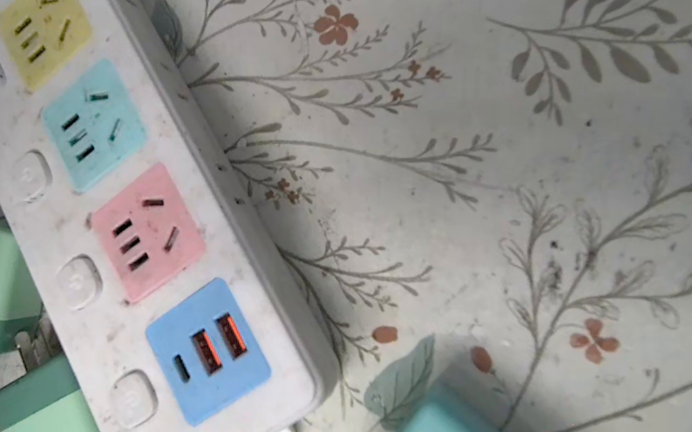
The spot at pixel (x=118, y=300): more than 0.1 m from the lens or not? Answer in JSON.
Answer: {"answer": true}
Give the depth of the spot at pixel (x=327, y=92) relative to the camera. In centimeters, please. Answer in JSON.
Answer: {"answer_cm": 21.1}
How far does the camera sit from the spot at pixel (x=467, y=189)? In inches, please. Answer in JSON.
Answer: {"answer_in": 7.9}
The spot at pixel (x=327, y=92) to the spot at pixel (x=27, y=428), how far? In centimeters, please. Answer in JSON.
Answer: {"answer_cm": 15.7}
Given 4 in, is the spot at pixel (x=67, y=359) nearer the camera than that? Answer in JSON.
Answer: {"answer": false}
